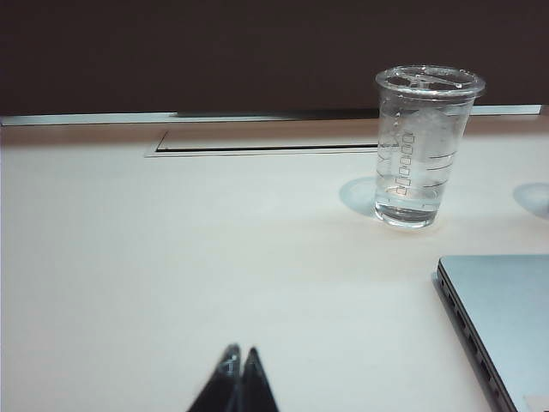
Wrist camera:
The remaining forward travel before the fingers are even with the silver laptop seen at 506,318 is 14.0 centimetres.
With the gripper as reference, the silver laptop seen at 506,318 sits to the right.
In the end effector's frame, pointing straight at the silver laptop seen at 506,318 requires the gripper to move down.
